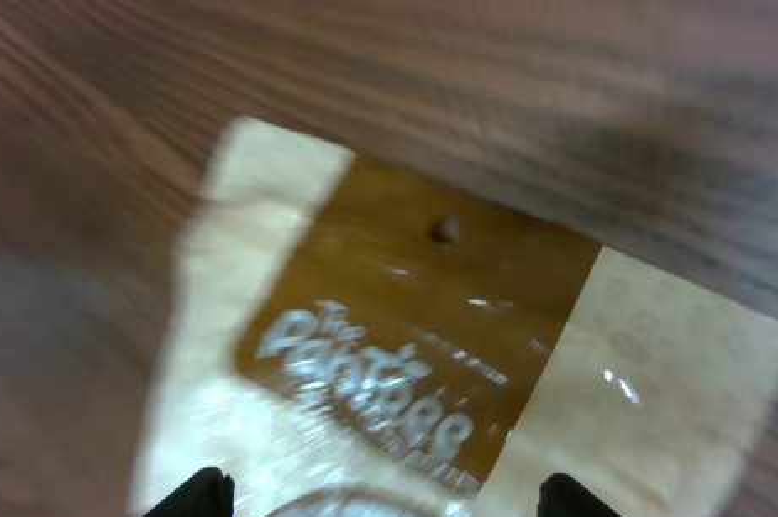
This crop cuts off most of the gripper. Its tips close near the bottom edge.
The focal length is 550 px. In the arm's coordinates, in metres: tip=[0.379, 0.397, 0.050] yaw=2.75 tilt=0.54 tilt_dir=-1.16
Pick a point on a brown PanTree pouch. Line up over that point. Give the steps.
Brown PanTree pouch: pixel (402, 334)
Where the gripper would land: (452, 446)
Gap right in the picture: about -0.012 m
Gap up in the picture: about 0.024 m
Picture right, in the arm's axes = (cos(yaw), sin(yaw)) = (cos(2.75), sin(2.75)) = (-0.924, 0.382)
Picture up, in the arm's axes = (-sin(yaw), cos(yaw)) = (-0.382, -0.924)
Move = gap right * picture right + gap up * picture up = -0.012 * (-0.924, 0.382) + 0.024 * (-0.382, -0.924) = (0.002, -0.027) m
New position = tip + move = (0.379, 0.397) + (0.002, -0.027) = (0.381, 0.370) m
Length of the move = sqrt(0.002^2 + (-0.027)^2) = 0.027 m
Lined up before the move (within 0.02 m)? 0.027 >= 0.02, so no
